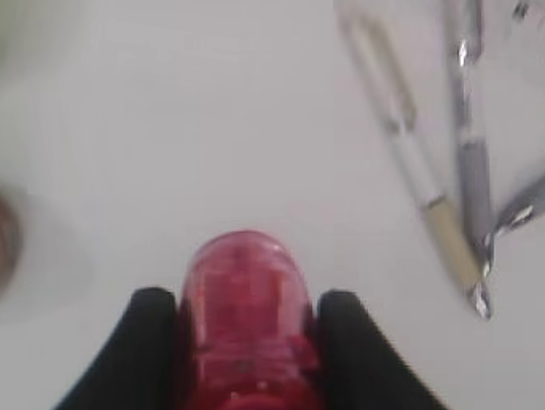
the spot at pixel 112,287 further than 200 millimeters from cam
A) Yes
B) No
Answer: A)
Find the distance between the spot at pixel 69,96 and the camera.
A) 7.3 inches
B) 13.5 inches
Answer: B)
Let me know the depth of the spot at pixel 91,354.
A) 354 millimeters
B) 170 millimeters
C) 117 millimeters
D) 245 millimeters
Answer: A)
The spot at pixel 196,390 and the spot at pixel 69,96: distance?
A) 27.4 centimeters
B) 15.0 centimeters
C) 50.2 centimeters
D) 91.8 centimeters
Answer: A)
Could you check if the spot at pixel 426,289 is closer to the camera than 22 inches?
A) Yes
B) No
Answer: A)
